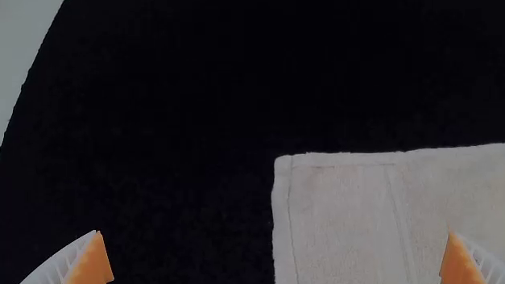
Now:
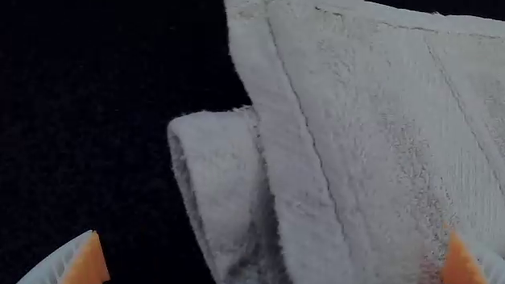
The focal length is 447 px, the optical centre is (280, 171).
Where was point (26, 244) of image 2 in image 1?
out of view
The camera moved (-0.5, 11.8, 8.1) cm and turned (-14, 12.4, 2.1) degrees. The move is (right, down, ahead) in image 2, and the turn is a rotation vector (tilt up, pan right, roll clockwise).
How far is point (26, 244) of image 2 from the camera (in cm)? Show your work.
Same point in image 1: out of view, so can't triangulate
Depth by eye ≈ 12.8 cm
